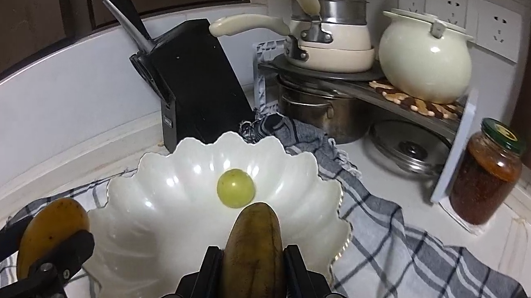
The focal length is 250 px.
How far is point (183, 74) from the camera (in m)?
0.344
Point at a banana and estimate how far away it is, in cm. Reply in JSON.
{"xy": [251, 295], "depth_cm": 9.0}
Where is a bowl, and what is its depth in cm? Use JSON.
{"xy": [156, 227], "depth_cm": 31.3}
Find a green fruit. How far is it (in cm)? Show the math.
Position in the image: (235, 187)
Edges: (219, 196), (252, 180)
Apparent size = sqrt((252 - 219)^2 + (196 - 180)^2) = 37 px
Actual size ≈ 4.8 cm
Depth = focal length * actual size / apparent size = 250 * 4.8 / 37 = 32.4 cm
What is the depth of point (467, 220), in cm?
27.8
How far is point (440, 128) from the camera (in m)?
0.253
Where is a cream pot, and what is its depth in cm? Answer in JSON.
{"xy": [422, 52], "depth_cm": 25.1}
